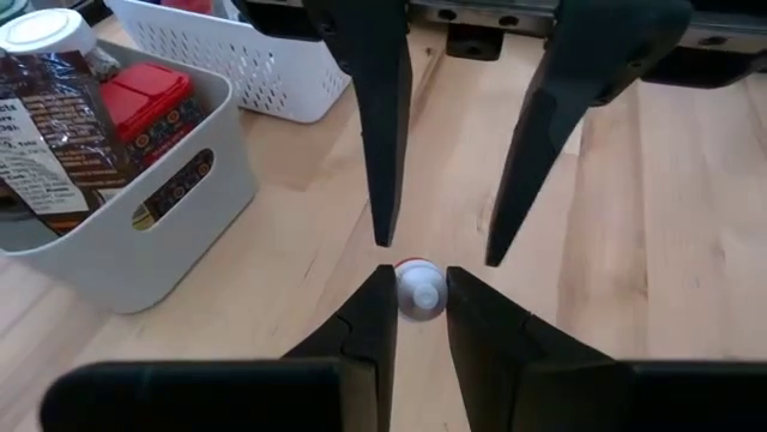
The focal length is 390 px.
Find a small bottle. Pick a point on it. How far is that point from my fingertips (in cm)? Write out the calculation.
Where the fingertips would meet: pixel (422, 287), depth ≈ 11.0 cm
Small bottle: pixel (422, 286), depth ≈ 10.0 cm
Ahead = object depth - fingertip depth = 10.0 - 11.0 = -1.0 cm
Right of the fingertips ≈ -0.1 cm
Down from the fingertips ≈ -0.2 cm
Distance = √(ahead² + right² + down²) = √((-1.0)² + (-0.1)² + (-0.2)²) = 1.0 cm
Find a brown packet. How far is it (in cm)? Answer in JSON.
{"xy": [67, 168], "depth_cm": 19.5}
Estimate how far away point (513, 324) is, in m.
0.07
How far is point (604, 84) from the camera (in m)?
0.10
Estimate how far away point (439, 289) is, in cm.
10.1
